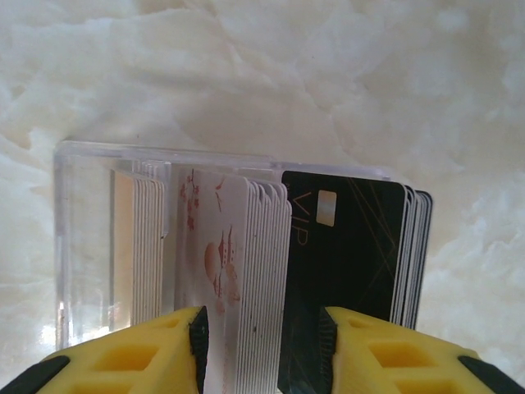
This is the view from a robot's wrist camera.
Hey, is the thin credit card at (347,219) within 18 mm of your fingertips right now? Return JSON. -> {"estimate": false}
